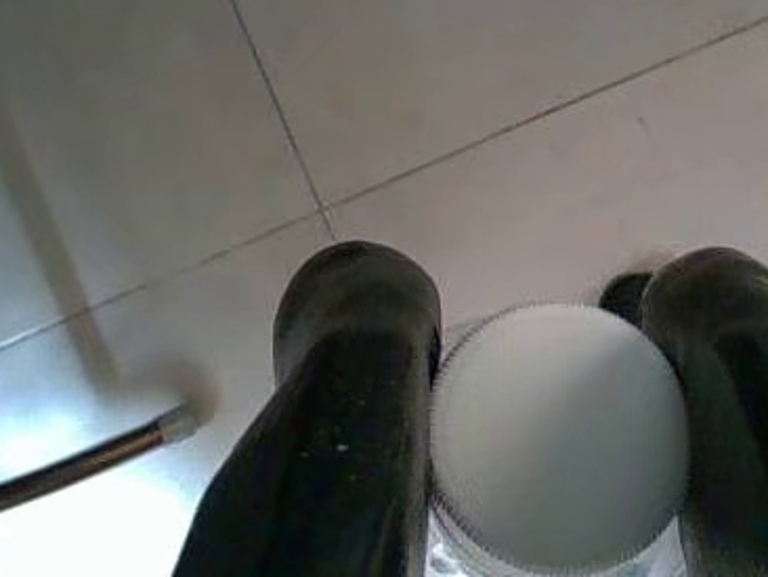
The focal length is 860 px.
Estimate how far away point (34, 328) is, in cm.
73.5
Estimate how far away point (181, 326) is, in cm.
71.2
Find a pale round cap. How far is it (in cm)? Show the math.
Location: (559, 420)
Endpoints: (559, 307), (559, 573)
Span in pixels = 573 - 307 = 266 px
Physical span ≈ 2.5 cm
Depth = focal length × physical span / span in pixels = 860 × 2.5 / 266 = 8.1 cm
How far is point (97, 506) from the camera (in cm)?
75.6
